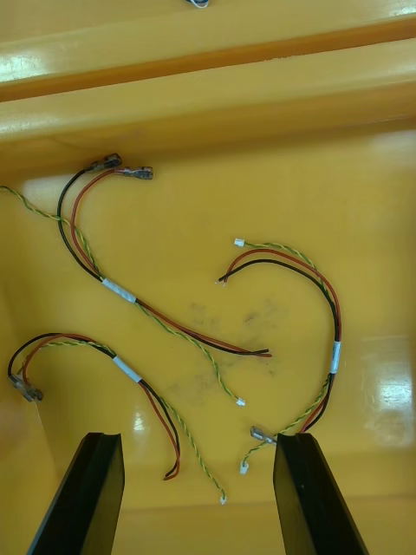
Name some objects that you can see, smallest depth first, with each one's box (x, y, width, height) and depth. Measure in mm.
yellow plastic bin: [0, 0, 416, 101], 130 mm
yellow plastic bin: [0, 40, 416, 515], 195 mm
wire harness: [218, 238, 123, 236], 212 mm
wire harness: [0, 153, 271, 254], 216 mm
wire harness: [8, 332, 219, 173], 242 mm

